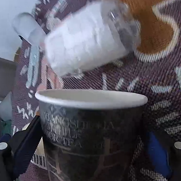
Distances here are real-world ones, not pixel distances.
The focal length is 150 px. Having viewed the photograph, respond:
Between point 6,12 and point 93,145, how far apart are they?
7.550 ft

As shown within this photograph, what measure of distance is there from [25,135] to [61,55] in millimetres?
95

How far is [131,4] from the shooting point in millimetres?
171

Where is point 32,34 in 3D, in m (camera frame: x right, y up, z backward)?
(-0.159, 0.151, -0.361)

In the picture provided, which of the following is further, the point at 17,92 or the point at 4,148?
the point at 17,92

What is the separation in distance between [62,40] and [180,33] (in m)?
0.124

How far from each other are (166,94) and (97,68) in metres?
0.104

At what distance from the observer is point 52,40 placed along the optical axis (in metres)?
0.158

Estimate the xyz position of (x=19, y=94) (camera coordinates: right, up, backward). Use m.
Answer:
(-0.217, -0.017, -0.418)

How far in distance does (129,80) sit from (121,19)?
0.066 m

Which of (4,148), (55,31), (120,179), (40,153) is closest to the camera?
(4,148)

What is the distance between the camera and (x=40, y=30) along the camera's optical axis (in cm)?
36.9

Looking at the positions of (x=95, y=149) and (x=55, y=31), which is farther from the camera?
(x=55, y=31)

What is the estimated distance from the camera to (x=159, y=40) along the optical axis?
0.447 feet

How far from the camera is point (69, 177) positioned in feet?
0.285

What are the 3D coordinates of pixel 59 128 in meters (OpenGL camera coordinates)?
(-0.018, -0.022, -0.083)

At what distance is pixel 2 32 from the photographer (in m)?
2.006

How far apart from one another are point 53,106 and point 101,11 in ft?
0.303

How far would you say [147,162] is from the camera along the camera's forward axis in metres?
0.125

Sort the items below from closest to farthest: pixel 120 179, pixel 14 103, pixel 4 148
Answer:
pixel 4 148 < pixel 120 179 < pixel 14 103

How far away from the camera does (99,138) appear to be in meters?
0.080

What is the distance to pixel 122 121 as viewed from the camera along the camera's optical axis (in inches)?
3.26

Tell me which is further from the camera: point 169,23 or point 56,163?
point 169,23
